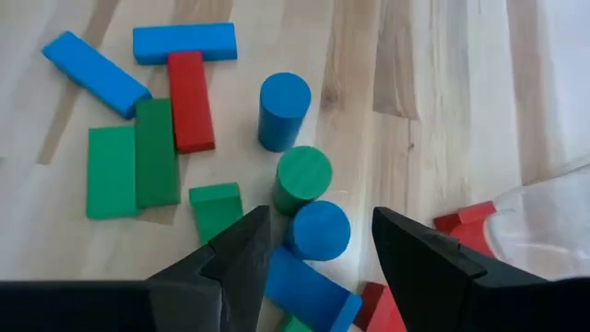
For a straight-on approach to the blue cylinder at [286, 92], what lateral and vertical repositioning does the gripper need first?

Left: 2.0 centimeters and up: 3.6 centimeters.

What is the fingertip distance to the green cylinder at [304, 170]?

5.4 centimeters.

In the image from the wrist camera, what shift lines the gripper up on the red bar at [191, 111]?

Left: 8.9 centimeters and up: 1.9 centimeters.

How much does the wrist need to advance for the fingertips to be even with the blue cylinder at [286, 92]?

8.0 centimeters.

